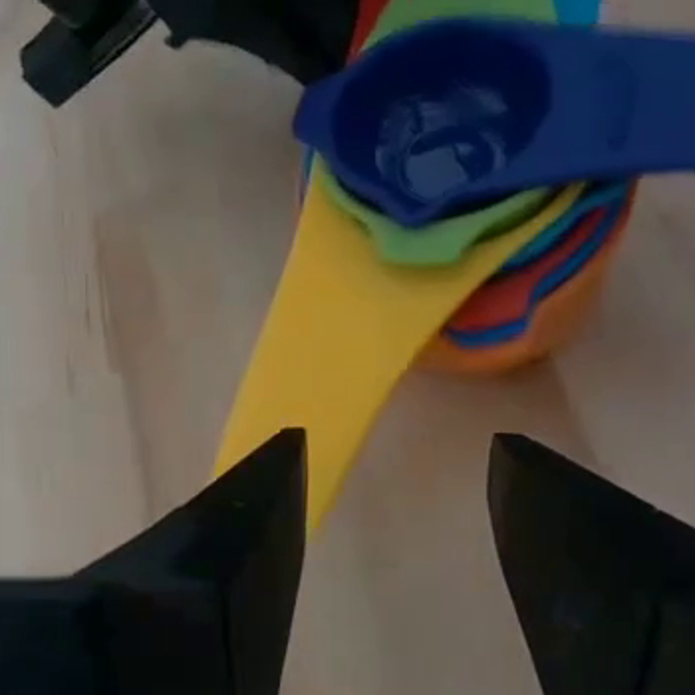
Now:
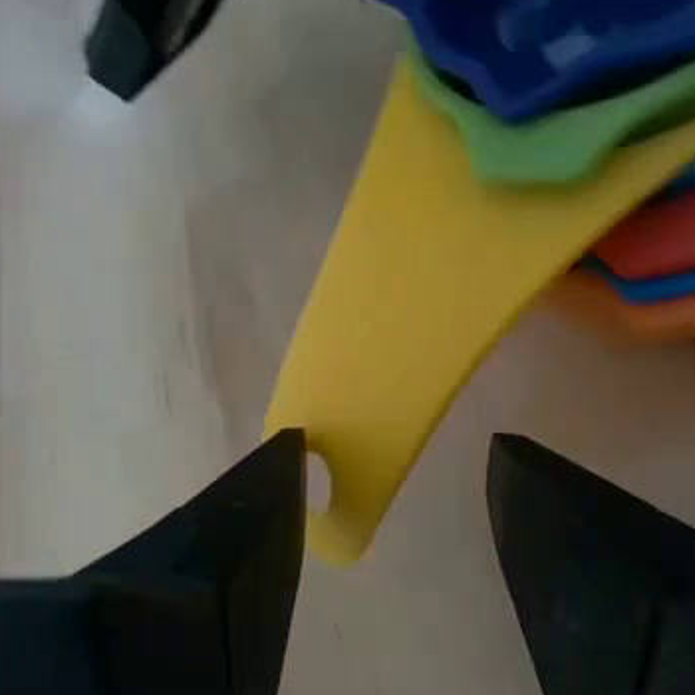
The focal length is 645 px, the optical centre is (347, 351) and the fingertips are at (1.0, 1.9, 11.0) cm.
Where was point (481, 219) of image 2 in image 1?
[383, 289]
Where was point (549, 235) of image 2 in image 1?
[429, 302]
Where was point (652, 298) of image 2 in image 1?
[471, 346]
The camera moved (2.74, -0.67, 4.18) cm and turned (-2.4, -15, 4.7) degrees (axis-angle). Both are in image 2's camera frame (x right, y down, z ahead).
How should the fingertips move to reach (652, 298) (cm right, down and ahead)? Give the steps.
Match in image 1: (471, 346)
Lens distortion: small
With the camera's turn undone = (471, 346) rotated by (2.4, 15, -4.7) degrees = (658, 299)
Disparity in x = 658 − 652 = 6 px, too small to triangulate
Depth ≈ 10.2 cm
Right of the camera = (x − centre x) × depth / focal length = (652 − 347) × 10.2 / 645 = 4.8 cm
Down from the camera = (y − centre y) × depth / focal length = (298 − 351) × 10.2 / 645 = -0.8 cm
From the fingertips = (right, down, depth) − fingertips = (4.8, -0.8, 10.2) − (1.0, 1.9, 11.0) = (3.8, -2.7, -0.8) cm
Between the fingers? no
